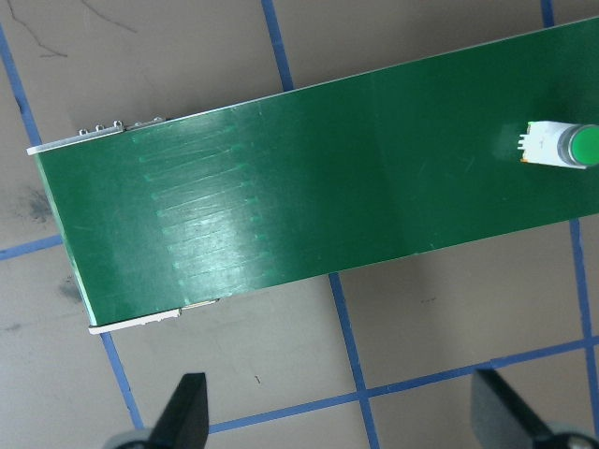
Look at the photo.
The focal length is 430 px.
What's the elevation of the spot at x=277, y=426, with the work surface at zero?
about 0mm
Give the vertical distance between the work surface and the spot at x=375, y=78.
about 67mm
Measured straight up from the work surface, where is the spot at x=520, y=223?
about 68mm
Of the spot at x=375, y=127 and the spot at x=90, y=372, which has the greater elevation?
the spot at x=375, y=127
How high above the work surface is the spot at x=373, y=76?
about 67mm
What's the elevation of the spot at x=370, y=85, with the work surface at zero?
about 67mm
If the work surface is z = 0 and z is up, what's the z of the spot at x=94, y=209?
about 68mm
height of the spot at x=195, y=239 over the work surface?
about 68mm
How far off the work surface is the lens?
about 414mm
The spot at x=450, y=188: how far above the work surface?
about 67mm
